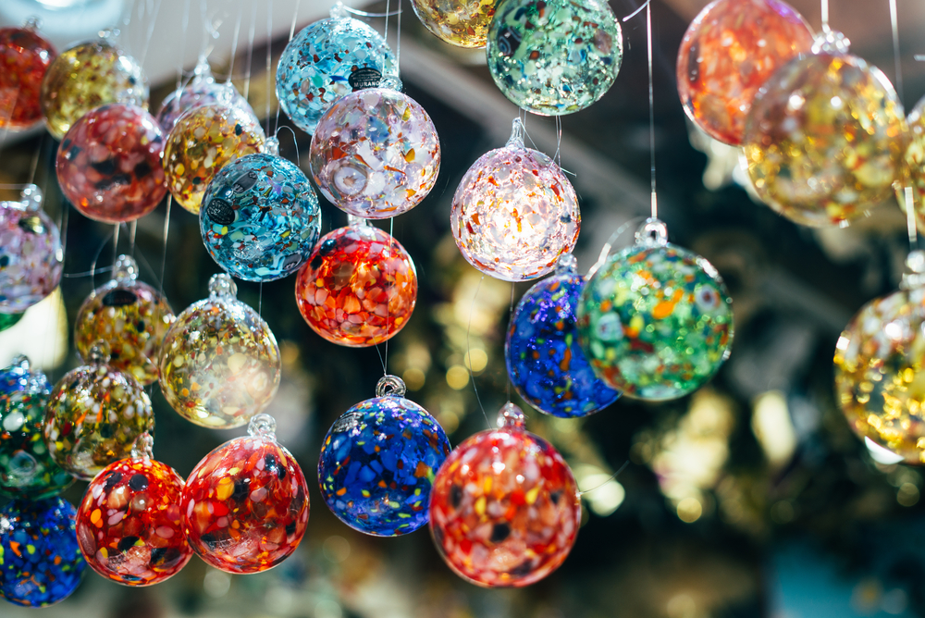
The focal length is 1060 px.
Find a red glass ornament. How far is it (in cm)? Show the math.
Location: (504, 506)
Opposite edges: (499, 586), (511, 404)
Apparent size = √((511 - 499)² + (586 - 404)²) = 182 px
Physical size ≈ 9.3 cm
Distance from the camera = focal length × physical size / apparent size = 1060 × 9.3 / 182 = 54.2 cm
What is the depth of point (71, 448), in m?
0.73
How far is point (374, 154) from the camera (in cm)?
61.6
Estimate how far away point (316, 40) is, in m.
0.69
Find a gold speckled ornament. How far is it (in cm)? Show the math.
Location: (219, 361)
Opposite edges: (217, 427), (223, 274)
Apparent size = √((223 - 217)² + (427 - 274)²) = 153 px
Physical size ≈ 10.0 cm
Distance from the camera = focal length × physical size / apparent size = 1060 × 10.0 / 153 = 69.3 cm
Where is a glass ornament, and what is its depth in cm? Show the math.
Location: (824, 136)
Opposite edges: (809, 225), (841, 34)
Apparent size = √((841 - 809)² + (225 - 34)²) = 194 px
Physical size ≈ 9.2 cm
Distance from the camera = focal length × physical size / apparent size = 1060 × 9.2 / 194 = 50.3 cm
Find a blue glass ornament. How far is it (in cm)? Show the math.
Location: (554, 348)
Opposite edges: (543, 279), (563, 416)
Apparent size = √((563 - 543)² + (416 - 279)²) = 138 px
Physical size ≈ 8.0 cm
Distance from the camera = focal length × physical size / apparent size = 1060 × 8.0 / 138 = 61.4 cm
